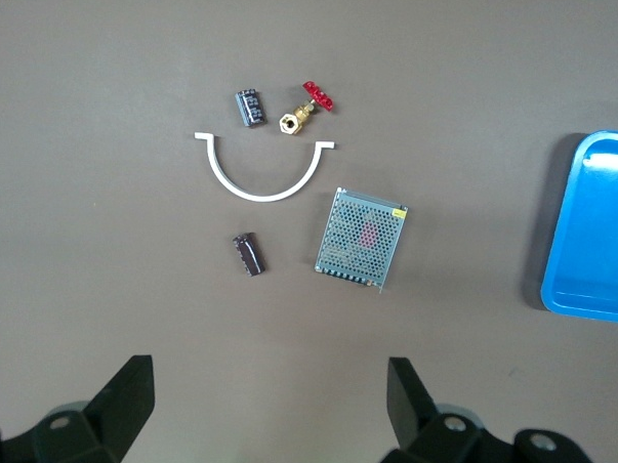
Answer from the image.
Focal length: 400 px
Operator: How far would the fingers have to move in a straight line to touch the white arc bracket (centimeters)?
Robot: 43.5 cm
